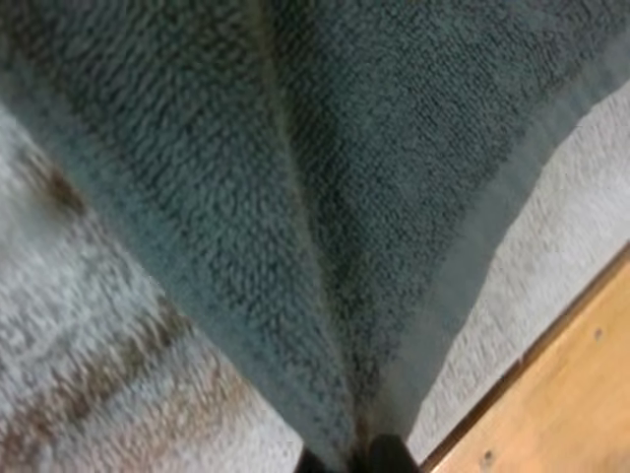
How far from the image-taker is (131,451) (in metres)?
0.153

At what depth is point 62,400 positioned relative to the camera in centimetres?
14.1

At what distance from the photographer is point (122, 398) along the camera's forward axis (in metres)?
0.149

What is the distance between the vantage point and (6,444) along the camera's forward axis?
136 millimetres

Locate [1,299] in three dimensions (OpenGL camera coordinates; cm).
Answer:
(-7.1, -1.1, -13.0)

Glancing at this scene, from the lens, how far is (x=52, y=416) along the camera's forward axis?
14.0 centimetres

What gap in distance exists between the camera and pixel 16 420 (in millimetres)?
136

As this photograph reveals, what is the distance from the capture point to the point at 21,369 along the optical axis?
0.135 meters

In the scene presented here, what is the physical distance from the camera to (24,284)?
132 mm

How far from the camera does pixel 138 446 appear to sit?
15.4 cm
